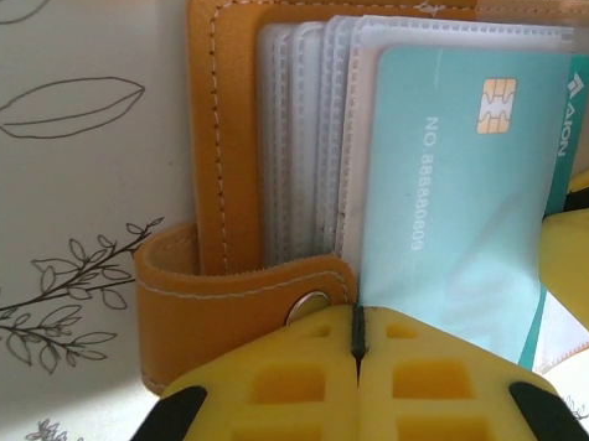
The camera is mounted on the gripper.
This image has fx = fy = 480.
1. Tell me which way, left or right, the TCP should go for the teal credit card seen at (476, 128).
Right
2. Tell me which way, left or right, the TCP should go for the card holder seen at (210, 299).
Left
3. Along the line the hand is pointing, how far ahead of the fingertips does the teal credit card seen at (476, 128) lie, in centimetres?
2 cm
